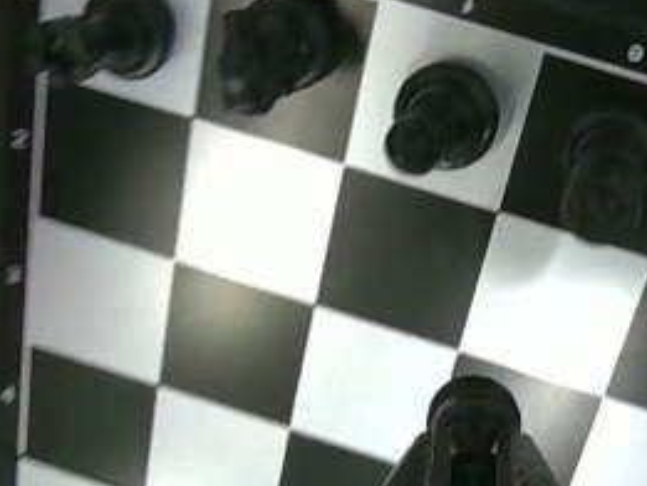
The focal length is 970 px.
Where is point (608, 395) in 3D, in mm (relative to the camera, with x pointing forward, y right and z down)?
(192, 58, 31)

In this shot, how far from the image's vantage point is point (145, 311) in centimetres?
22.0

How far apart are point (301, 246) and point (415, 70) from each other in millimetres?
44

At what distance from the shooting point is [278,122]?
0.195m

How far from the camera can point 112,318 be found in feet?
0.732

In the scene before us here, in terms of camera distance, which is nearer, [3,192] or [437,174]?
[437,174]

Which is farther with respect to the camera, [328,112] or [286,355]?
[286,355]

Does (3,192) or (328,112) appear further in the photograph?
(3,192)

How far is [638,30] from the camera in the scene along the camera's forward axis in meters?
0.168

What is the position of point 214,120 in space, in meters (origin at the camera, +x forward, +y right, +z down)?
(0.199, -0.021, -0.024)

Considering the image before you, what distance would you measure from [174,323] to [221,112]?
49 mm

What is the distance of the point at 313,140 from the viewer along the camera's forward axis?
194 millimetres

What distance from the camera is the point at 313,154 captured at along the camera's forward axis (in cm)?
19.5

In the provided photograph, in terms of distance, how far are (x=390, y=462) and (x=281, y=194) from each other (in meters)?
0.064

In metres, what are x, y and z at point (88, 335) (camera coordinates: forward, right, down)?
(0.227, -0.052, 0.021)

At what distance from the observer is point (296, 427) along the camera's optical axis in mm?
218

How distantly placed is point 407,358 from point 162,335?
0.055 meters

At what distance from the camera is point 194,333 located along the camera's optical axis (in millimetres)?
218

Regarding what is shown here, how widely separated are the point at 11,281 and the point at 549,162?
12.3 centimetres

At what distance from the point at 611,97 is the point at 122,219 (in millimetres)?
104

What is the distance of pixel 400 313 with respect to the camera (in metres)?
0.201
